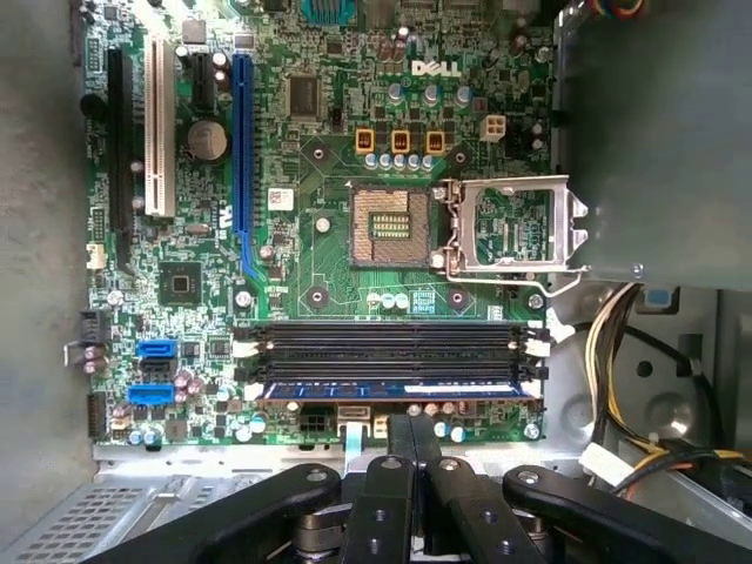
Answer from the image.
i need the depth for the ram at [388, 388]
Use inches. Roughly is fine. 9 inches
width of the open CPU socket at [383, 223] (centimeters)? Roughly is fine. 4 centimeters
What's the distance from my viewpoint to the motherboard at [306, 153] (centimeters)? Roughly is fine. 24 centimeters
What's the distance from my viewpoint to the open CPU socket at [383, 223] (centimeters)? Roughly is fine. 25 centimeters
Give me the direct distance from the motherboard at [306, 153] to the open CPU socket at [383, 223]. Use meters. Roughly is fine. 0.06 meters
